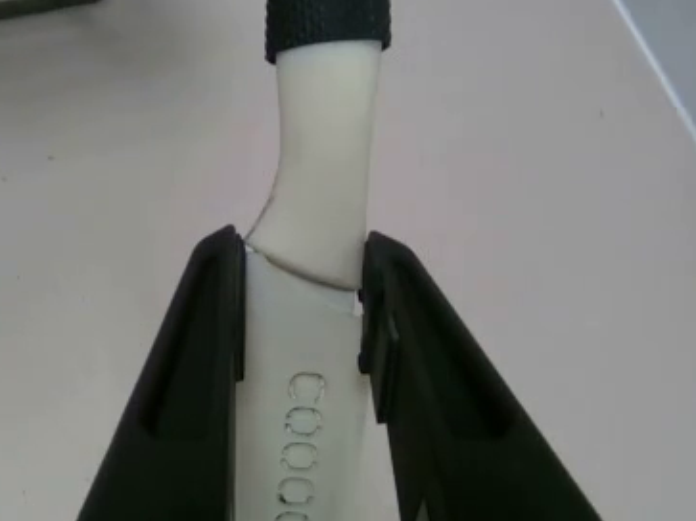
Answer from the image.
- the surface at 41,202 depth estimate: 24 centimetres
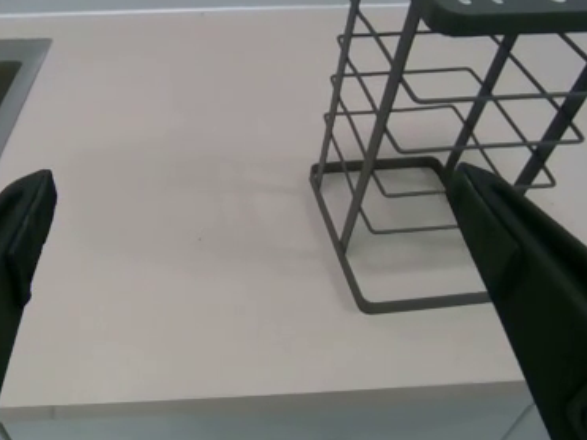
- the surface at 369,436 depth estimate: 37 centimetres
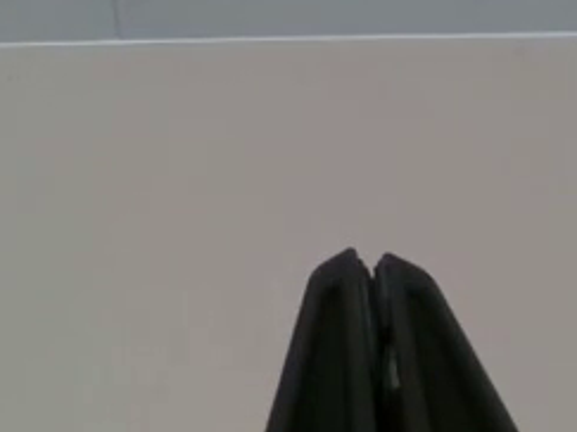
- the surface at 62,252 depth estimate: 45 centimetres
